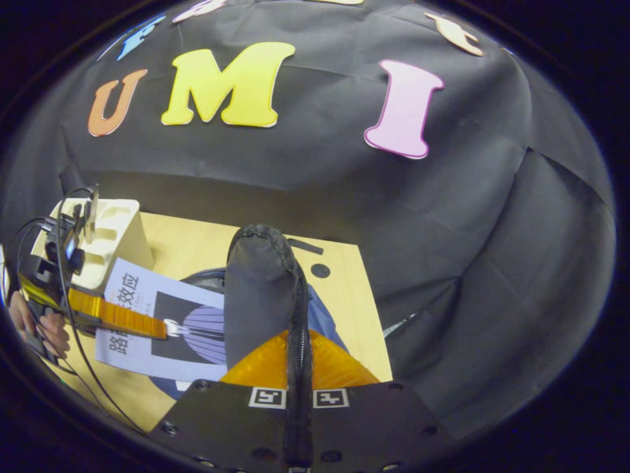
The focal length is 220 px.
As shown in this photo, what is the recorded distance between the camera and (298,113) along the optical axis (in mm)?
449

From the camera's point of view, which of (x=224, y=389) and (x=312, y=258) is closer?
(x=224, y=389)

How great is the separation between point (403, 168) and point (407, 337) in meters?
0.80

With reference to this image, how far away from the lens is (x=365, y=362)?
372 millimetres

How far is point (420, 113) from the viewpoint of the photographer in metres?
0.40

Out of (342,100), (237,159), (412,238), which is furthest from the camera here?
(412,238)

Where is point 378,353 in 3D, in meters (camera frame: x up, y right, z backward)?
(-0.285, 0.148, -0.395)

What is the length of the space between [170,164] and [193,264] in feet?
1.19

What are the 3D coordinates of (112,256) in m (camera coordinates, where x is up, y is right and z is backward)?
(-0.030, -0.379, -0.270)

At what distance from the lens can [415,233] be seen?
0.63m

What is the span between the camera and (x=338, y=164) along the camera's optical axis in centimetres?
52.4

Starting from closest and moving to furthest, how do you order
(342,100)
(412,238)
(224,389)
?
(224,389), (342,100), (412,238)

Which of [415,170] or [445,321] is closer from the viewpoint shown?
[415,170]

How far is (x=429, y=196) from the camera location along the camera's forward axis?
1.808 ft

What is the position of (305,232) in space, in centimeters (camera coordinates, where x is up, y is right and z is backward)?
(1.5, -3.0, -70.1)

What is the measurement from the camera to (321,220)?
658mm

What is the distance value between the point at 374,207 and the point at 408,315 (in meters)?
0.60

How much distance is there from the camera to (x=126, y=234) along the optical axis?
323 mm

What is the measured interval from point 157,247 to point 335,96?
67.6cm

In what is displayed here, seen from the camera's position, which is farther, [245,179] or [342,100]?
[245,179]

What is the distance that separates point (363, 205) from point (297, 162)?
225 millimetres

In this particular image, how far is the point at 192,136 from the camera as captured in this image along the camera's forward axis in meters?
0.48

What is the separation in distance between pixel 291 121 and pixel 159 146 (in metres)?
0.42
